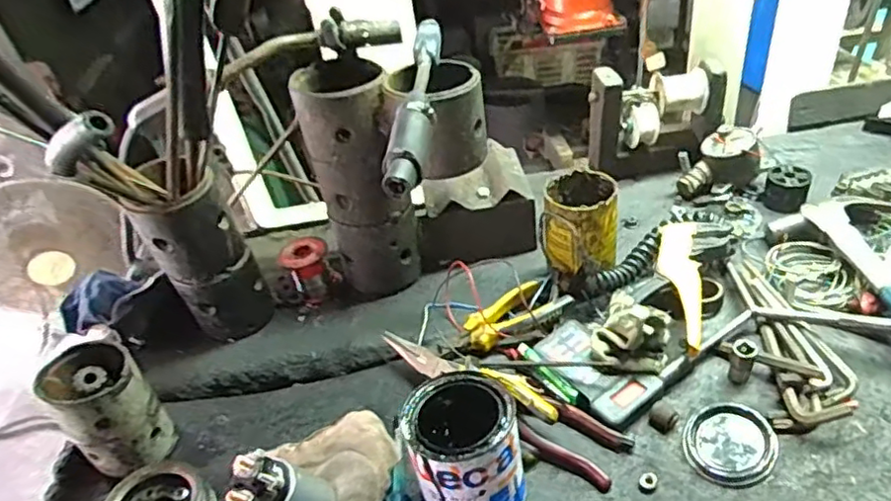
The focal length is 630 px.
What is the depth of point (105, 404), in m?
0.49
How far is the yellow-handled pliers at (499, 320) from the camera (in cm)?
63.5
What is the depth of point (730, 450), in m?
0.53
